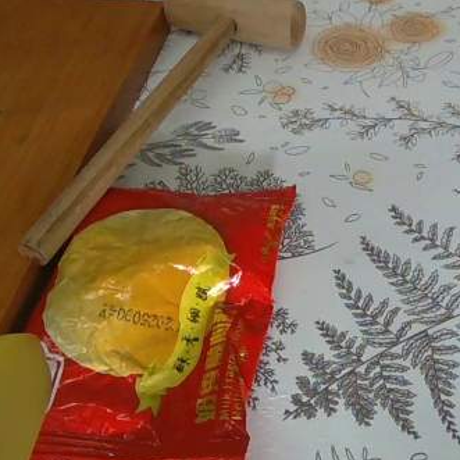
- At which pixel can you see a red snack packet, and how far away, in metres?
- 160,335, 0.171 m
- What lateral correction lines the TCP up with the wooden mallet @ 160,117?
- left: 0.064 m
